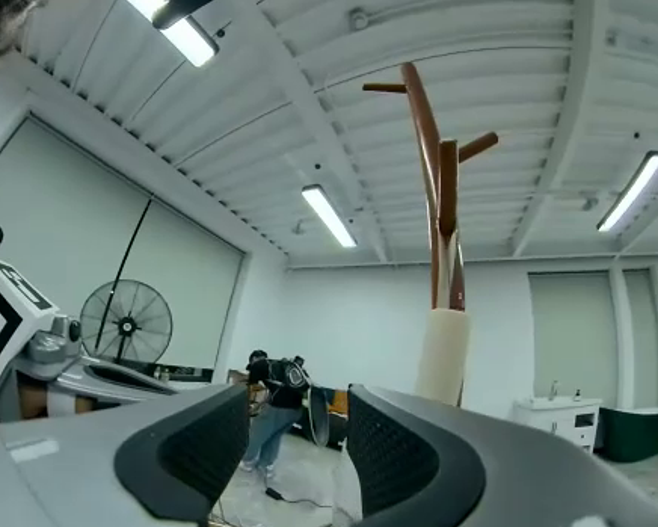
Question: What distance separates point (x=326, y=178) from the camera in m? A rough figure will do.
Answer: 2.3 m.

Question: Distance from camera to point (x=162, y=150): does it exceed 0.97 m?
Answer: yes

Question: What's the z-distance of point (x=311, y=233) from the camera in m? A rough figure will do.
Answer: Approximately 3.4 m.

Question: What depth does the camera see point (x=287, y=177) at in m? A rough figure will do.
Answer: 2.3 m or so.

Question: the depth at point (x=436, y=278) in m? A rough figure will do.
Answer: I'd say 0.2 m.

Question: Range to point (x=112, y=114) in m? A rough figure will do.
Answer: It's about 1.4 m away.

